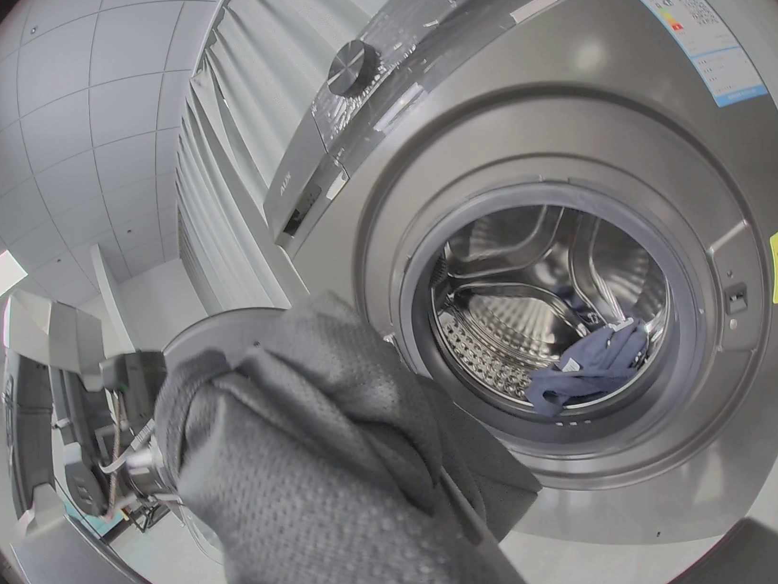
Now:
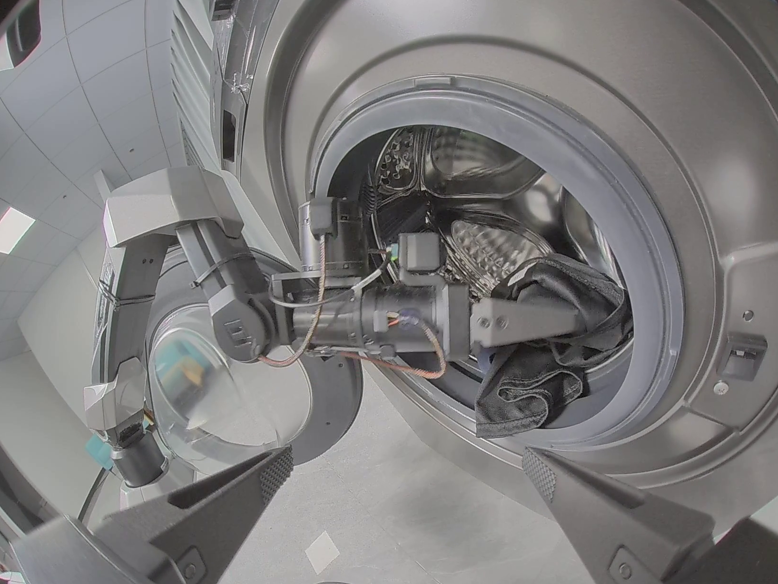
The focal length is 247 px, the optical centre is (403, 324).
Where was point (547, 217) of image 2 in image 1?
[552, 281]
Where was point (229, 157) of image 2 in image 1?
[289, 230]
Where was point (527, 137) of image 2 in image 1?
[610, 211]
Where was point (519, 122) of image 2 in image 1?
[605, 203]
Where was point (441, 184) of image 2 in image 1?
[461, 266]
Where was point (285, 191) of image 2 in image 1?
[365, 260]
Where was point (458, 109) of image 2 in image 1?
[570, 196]
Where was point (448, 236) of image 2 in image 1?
[466, 312]
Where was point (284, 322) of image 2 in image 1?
moved
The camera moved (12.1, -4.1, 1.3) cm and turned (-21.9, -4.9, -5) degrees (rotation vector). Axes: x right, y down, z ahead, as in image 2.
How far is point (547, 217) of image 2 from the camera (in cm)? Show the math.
Match in image 1: (552, 281)
Lens distortion: too large to triangulate
Depth by eye ≈ 32.7 cm
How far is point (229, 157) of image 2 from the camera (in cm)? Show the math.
Match in image 1: (289, 230)
Lens distortion: too large to triangulate
Depth by eye ≈ 26.9 cm
